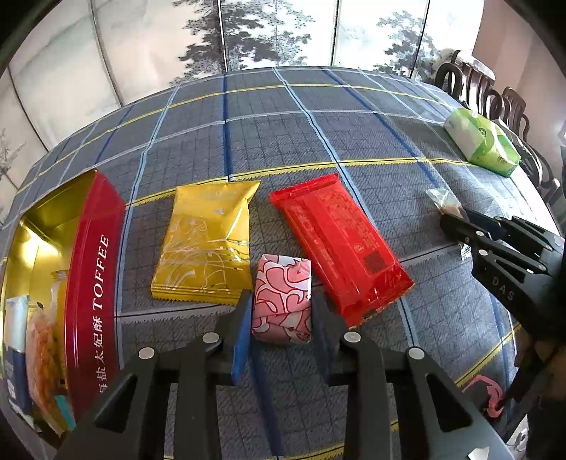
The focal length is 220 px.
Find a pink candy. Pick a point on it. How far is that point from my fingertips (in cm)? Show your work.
Where the fingertips would meet: pixel (281, 297), depth ≈ 13.1 cm
Pink candy: pixel (282, 304), depth ≈ 10.7 cm
Forward = object depth - fingertip depth = 10.7 - 13.1 = -2.4 cm
Right of the fingertips ≈ 0.0 cm
Down from the fingertips ≈ -0.3 cm
Total distance = √(forward² + right² + down²) = √((-2.4)² + 0.0² + (-0.3)²) = 2.4 cm
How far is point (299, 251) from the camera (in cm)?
15.0
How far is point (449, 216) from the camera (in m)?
0.147
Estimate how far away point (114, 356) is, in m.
0.105
